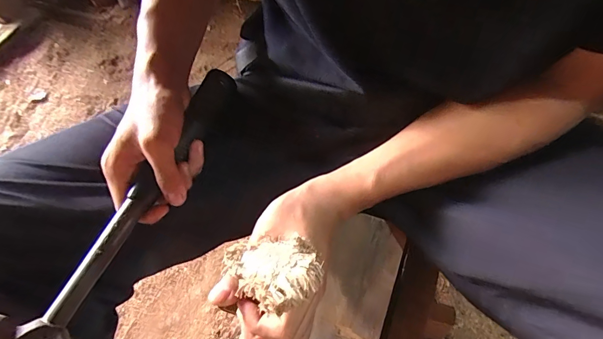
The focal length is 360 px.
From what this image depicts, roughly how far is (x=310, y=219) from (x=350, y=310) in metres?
0.118

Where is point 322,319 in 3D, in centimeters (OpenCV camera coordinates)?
(2.2, 15.0, 34.6)

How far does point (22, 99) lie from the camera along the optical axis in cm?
86.2

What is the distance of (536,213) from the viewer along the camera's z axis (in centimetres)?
27.9

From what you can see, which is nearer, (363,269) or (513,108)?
(513,108)

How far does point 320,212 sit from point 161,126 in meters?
0.156

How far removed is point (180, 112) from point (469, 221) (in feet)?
0.897

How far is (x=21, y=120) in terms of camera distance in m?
0.829

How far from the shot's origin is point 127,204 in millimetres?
327

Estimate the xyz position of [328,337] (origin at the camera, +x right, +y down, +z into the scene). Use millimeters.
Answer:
(28, 168, 344)

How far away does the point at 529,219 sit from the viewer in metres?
0.279

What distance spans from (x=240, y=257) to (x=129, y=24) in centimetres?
92.2

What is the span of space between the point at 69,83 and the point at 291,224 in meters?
0.830

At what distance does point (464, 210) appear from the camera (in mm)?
305

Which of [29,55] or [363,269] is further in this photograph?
[29,55]

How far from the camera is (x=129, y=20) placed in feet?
3.194

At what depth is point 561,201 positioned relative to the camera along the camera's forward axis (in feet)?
0.905

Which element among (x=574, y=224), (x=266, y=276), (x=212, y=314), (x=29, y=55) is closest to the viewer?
(x=266, y=276)

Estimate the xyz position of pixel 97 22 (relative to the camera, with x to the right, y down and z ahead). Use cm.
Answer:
(-49.4, -35.5, 93.6)

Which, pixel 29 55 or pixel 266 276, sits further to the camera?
pixel 29 55

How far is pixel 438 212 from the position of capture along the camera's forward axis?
312 mm

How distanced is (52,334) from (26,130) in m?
0.699

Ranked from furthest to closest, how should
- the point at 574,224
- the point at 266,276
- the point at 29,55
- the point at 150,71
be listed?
1. the point at 29,55
2. the point at 150,71
3. the point at 574,224
4. the point at 266,276
